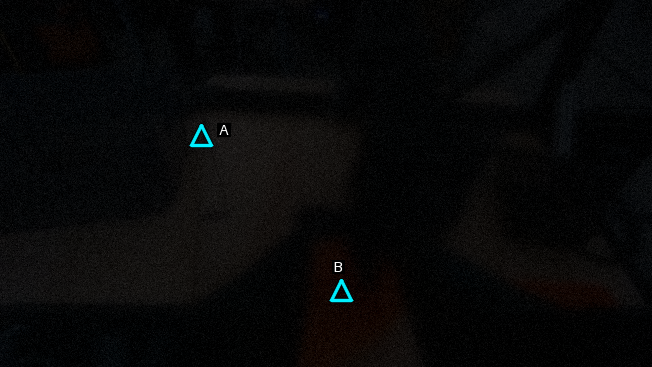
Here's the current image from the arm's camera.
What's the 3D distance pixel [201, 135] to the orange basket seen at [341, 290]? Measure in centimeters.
A straight line from pixel [201, 135] to the orange basket seen at [341, 290] would be 24.9 cm long.
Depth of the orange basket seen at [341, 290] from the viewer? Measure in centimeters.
Looking through the camera, the orange basket seen at [341, 290] is about 39.0 cm away.
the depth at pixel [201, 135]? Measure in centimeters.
Relative to the camera, pixel [201, 135] sits at a depth of 39.2 cm.
